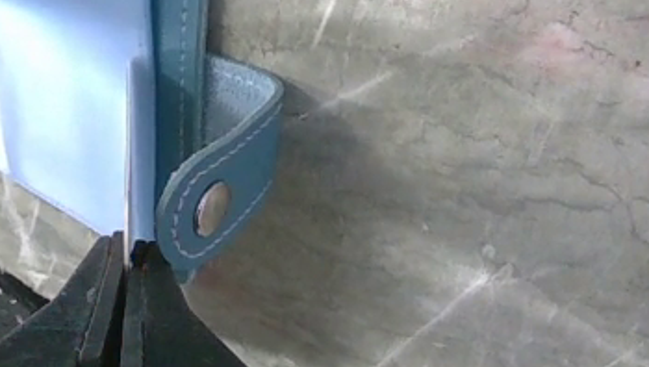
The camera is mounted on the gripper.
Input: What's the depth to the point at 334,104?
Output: 15.1cm
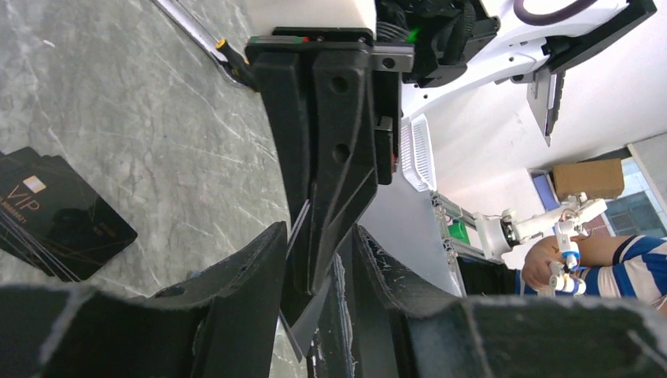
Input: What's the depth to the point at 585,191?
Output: 205.7cm
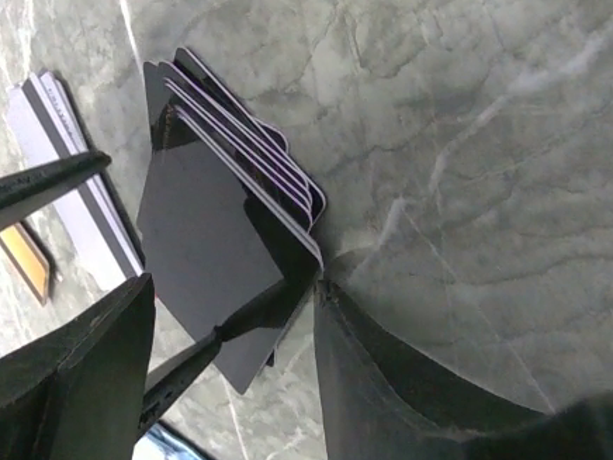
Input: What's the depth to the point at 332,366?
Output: 10.8cm
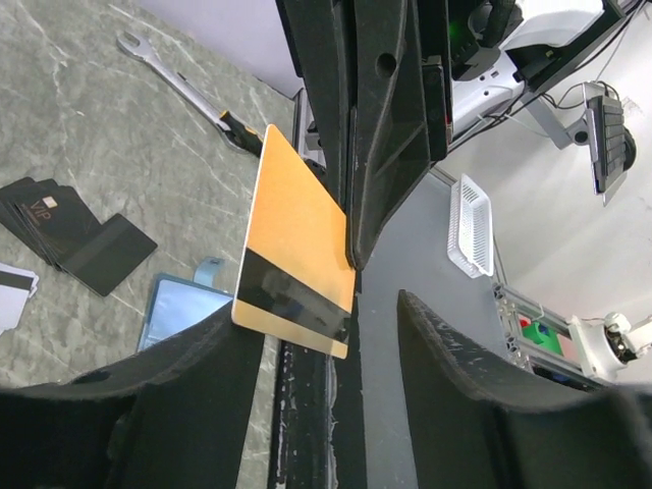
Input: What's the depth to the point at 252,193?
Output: 62.1cm
